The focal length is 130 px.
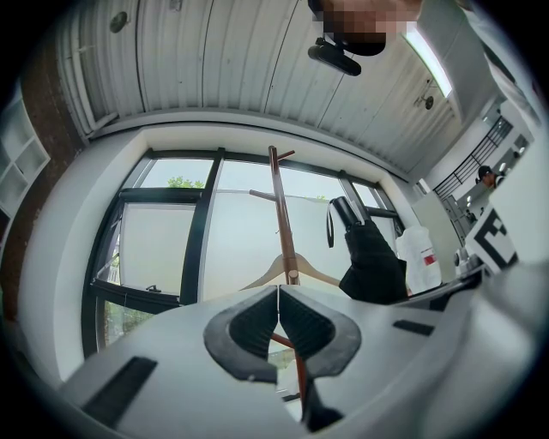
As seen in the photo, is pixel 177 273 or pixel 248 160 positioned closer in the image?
pixel 177 273

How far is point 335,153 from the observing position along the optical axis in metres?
1.488

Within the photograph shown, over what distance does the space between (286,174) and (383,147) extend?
183.5 centimetres

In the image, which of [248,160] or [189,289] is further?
[248,160]

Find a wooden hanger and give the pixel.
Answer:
(271,272)

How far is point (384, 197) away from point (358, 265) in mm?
2454

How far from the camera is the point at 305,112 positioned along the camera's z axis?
4.221 ft

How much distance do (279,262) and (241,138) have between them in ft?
4.643

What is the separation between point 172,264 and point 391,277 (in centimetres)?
110.9

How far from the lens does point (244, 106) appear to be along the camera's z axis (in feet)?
3.872

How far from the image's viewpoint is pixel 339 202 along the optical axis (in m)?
0.226

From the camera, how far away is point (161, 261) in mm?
738

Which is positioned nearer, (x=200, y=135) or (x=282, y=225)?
(x=282, y=225)

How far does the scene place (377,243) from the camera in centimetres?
15.3

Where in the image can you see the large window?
(171, 231)

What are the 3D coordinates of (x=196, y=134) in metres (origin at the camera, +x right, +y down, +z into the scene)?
(-0.862, -0.918, 1.114)

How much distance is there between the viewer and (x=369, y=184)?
194.4 centimetres

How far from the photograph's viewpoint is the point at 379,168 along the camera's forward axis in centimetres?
173.7

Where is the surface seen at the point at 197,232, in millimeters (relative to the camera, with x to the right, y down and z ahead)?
(-528, 92, 792)
